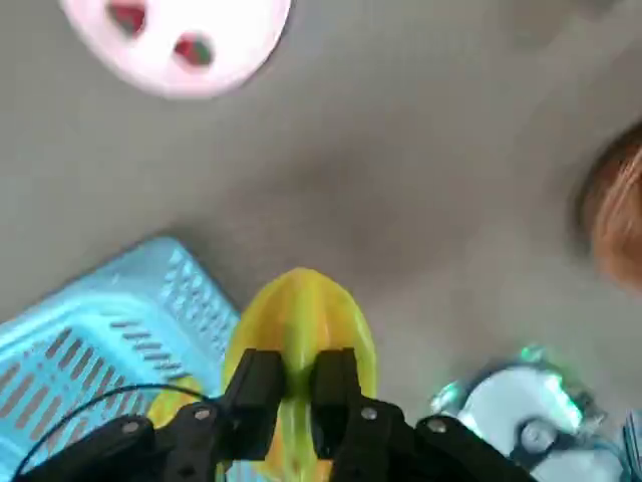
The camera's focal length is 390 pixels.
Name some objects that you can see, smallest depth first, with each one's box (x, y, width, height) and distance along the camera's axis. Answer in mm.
blue plastic basket: [0, 238, 239, 243]; 294 mm
pink plate: [60, 0, 231, 97]; 365 mm

